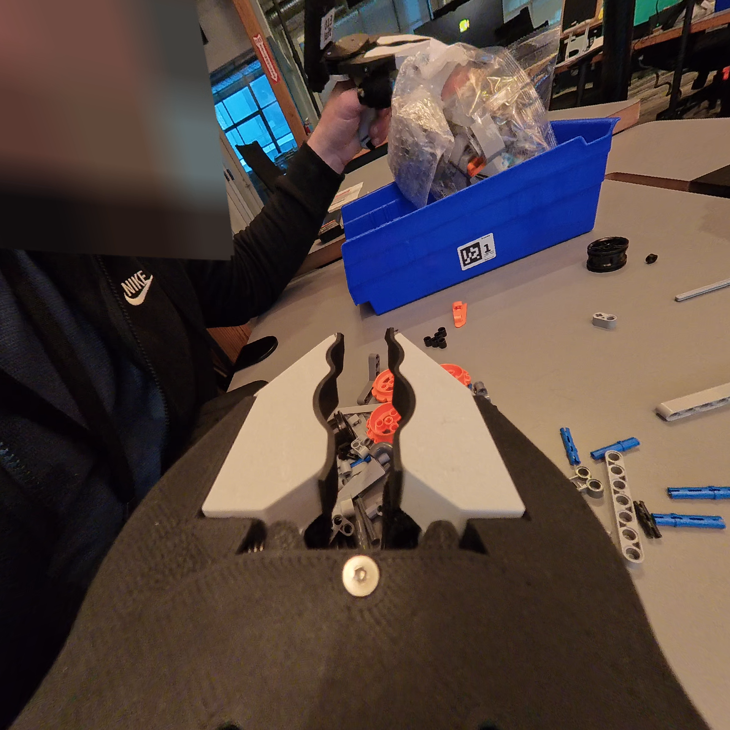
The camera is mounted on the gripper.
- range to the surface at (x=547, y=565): 2.2 in
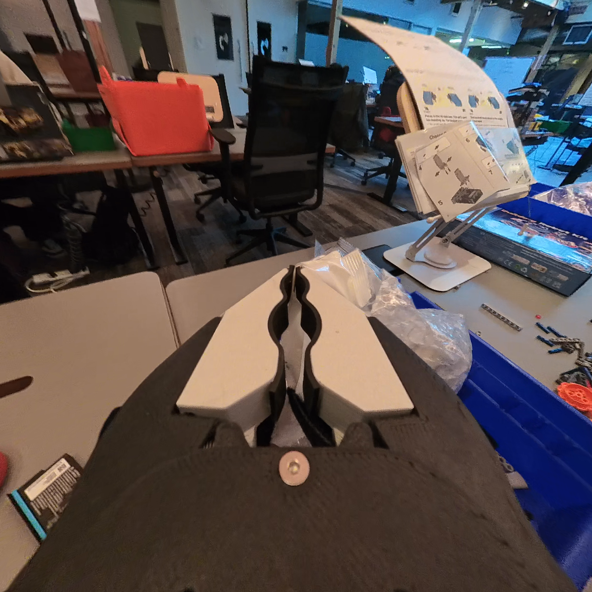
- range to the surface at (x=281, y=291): 4.4 in
